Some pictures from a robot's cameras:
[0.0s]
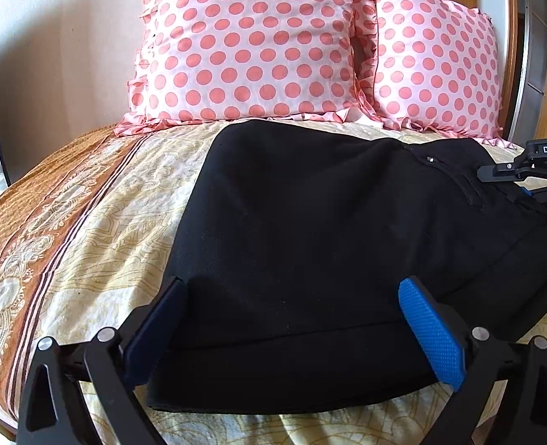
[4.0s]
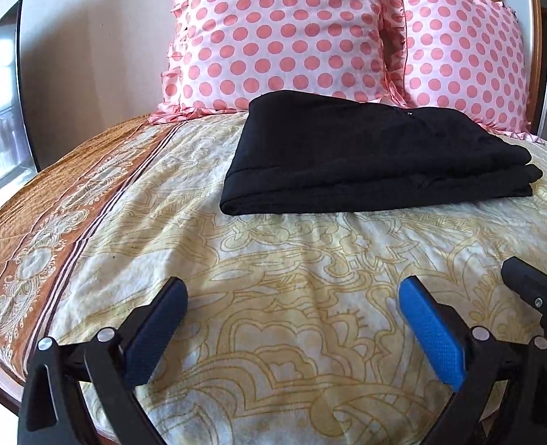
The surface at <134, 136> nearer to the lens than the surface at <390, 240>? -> No
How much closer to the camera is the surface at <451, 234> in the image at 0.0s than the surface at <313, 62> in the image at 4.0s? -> 26.1 centimetres
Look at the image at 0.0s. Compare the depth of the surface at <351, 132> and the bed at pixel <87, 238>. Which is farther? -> The surface at <351, 132>
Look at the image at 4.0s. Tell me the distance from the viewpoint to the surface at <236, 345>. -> Approx. 9.7 centimetres
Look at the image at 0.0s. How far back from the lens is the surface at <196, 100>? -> Approx. 41.2 centimetres
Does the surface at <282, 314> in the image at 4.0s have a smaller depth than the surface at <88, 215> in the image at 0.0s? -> Yes
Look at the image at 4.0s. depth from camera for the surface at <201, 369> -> Approx. 8.7 centimetres
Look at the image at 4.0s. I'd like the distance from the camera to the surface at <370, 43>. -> Approx. 39.3 centimetres
